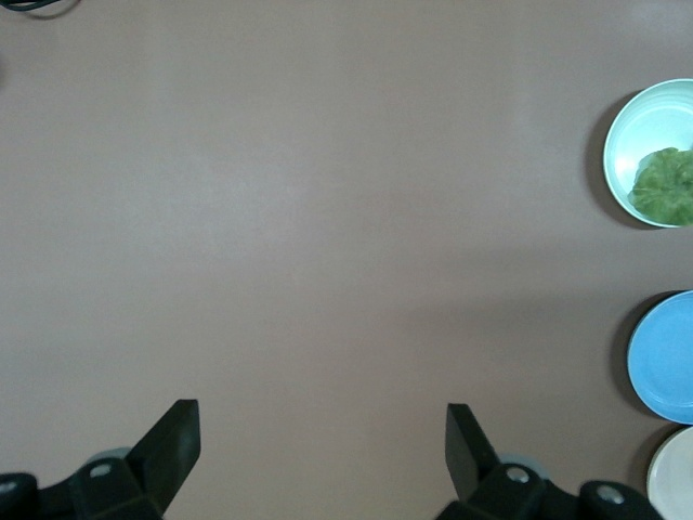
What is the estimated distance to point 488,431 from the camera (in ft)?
2.084

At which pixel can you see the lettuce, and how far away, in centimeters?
[665, 185], 59.0 centimeters

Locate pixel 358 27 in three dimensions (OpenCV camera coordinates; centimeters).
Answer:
(1.3, -33.5, 59.0)

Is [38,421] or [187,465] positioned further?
[38,421]

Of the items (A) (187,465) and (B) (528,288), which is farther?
(B) (528,288)

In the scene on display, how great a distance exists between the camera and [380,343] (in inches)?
24.70

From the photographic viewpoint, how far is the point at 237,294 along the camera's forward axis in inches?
24.66

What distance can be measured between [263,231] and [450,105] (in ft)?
1.064

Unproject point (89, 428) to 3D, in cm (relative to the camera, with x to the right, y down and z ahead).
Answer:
(-40.8, 25.6, 65.1)

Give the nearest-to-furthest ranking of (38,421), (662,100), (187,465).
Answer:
(187,465) < (662,100) < (38,421)

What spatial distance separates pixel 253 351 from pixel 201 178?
268 millimetres

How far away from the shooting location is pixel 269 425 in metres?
0.642

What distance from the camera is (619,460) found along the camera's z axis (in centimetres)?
63.5

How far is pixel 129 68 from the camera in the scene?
0.602 m

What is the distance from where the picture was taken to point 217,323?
63.1 cm

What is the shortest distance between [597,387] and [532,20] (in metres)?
0.542

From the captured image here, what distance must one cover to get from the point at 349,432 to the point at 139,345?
348 mm

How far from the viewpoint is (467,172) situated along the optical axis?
60.3 cm
